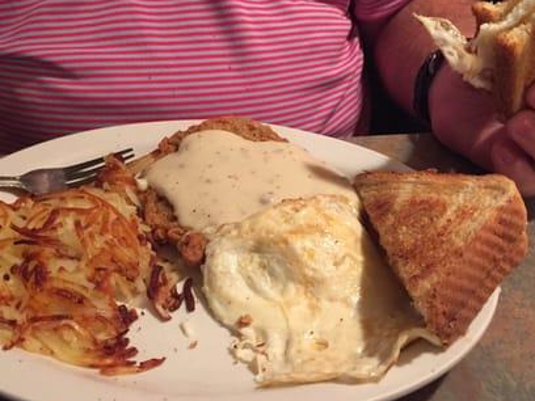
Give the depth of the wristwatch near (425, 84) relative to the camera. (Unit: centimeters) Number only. 67.5
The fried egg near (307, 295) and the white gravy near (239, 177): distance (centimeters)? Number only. 9.5
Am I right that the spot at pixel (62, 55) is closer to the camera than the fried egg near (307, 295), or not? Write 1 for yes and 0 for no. 0
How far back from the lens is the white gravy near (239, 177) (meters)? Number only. 0.581
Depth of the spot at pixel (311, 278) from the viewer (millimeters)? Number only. 518
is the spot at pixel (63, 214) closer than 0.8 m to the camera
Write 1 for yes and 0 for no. 1
